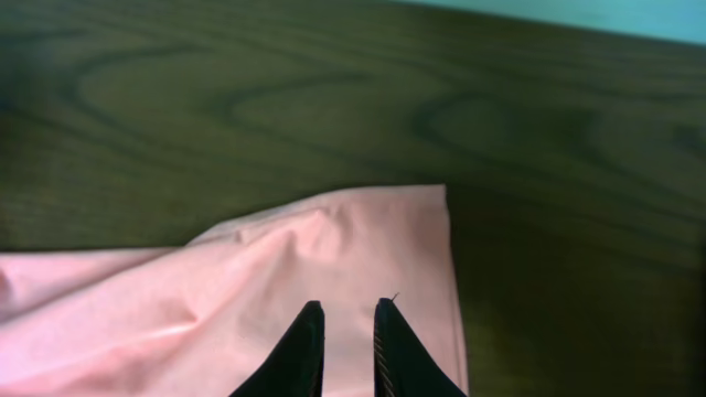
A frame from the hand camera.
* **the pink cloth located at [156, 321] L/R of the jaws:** left
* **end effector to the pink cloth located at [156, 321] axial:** 7.7cm
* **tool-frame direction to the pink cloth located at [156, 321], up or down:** down
